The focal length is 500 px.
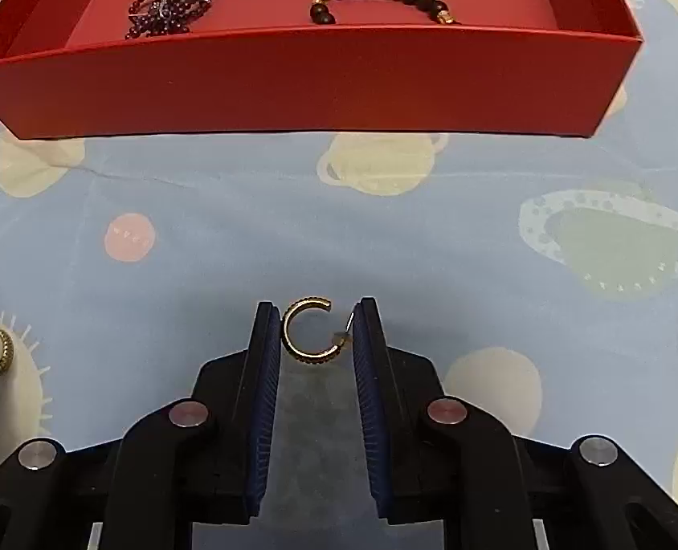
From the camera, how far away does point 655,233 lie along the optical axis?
14.5cm

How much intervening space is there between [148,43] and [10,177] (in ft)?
0.335

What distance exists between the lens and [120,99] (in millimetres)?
154

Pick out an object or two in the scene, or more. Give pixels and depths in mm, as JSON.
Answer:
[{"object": "red tray", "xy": [306, 90], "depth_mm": 148}]

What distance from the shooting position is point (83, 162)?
176 millimetres

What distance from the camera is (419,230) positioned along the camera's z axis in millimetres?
154

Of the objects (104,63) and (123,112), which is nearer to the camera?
(104,63)

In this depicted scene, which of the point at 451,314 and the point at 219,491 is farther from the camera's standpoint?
the point at 451,314

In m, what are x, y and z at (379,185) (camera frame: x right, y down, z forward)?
(0.013, -0.029, 0.161)

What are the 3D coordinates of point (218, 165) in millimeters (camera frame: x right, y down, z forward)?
(-42, -38, 169)

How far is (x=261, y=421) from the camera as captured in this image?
85 mm

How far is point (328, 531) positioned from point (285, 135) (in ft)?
0.427

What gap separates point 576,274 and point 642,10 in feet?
0.477

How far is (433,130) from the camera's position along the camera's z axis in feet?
0.539

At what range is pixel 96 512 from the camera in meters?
0.067

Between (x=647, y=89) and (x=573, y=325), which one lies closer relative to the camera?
(x=573, y=325)

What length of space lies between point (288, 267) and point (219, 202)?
35 millimetres

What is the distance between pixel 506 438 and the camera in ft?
0.244
